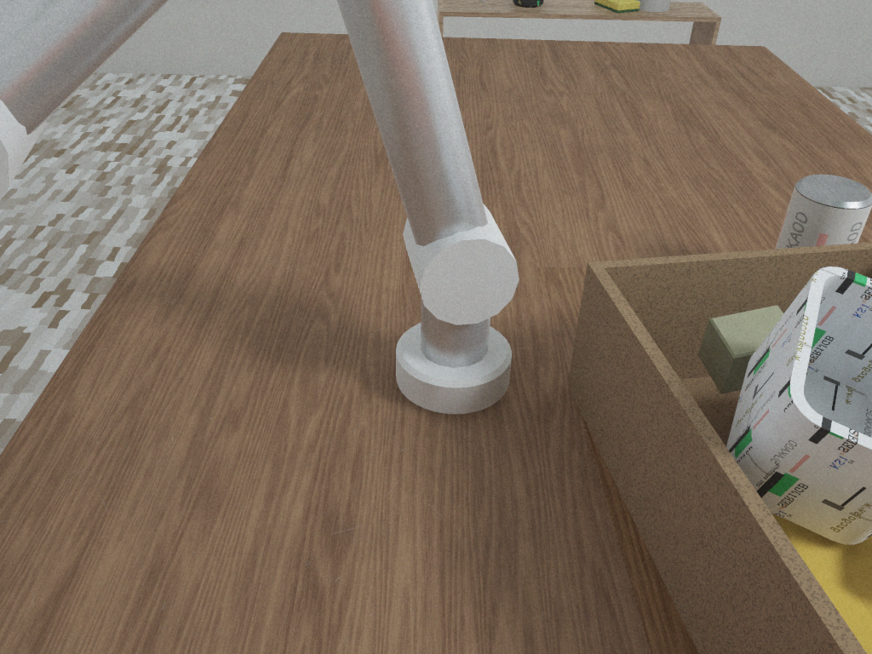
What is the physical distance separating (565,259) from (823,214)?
0.249 meters

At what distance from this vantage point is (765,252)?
592mm

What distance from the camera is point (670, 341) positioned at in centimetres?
62.1

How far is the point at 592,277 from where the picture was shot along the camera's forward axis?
0.566 m

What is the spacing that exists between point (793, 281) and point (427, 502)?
0.338m

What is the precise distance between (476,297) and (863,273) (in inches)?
12.65

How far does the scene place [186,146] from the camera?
307.8 centimetres

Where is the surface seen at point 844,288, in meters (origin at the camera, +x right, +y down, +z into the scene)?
(0.243, -0.023, 0.455)

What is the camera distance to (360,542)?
50.5 centimetres

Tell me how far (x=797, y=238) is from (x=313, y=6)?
3.404m

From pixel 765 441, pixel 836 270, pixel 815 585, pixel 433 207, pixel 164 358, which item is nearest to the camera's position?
pixel 815 585

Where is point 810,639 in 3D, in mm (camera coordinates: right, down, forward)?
(166, 138, 338)

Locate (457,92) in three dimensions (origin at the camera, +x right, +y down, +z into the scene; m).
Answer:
(0.035, -0.383, 1.247)

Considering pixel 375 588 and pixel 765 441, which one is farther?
pixel 375 588

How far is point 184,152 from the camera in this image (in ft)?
9.913

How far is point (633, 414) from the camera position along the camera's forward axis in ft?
1.674

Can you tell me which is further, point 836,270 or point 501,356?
point 501,356

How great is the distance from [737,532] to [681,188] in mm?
658

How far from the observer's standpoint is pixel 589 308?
1.890 feet

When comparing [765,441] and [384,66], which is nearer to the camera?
[765,441]

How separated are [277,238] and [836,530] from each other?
1.998ft

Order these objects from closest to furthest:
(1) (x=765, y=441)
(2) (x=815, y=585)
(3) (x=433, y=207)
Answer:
(2) (x=815, y=585), (1) (x=765, y=441), (3) (x=433, y=207)

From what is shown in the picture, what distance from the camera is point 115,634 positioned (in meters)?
0.446
